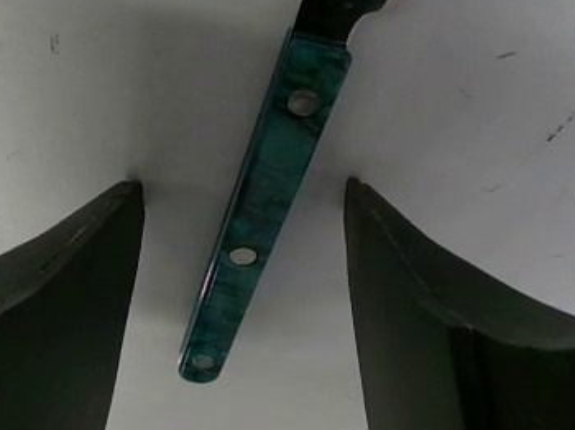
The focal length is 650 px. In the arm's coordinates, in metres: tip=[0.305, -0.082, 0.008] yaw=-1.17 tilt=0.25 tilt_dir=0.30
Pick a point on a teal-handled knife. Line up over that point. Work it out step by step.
Teal-handled knife: at (270, 212)
Going straight down, the gripper lands at: (242, 194)
Error right in the picture ~ 0.006 m
Error up in the picture ~ -0.001 m
Picture right, in the arm's axes = (cos(yaw), sin(yaw)) = (cos(-1.17), sin(-1.17)) = (0.390, -0.921)
Picture up, in the arm's axes = (-sin(yaw), cos(yaw)) = (0.921, 0.390)
Move = error right * picture right + error up * picture up = 0.006 * (0.390, -0.921) + (-0.001) * (0.921, 0.390) = (0.001, -0.006) m
Target = tip + move = (0.305, -0.082) + (0.001, -0.006) = (0.306, -0.088) m
Distance to move = sqrt(0.001**2 + (-0.006)**2) = 0.006 m
Lined up to begin with (within 0.02 m)? 0.006 < 0.02, so yes
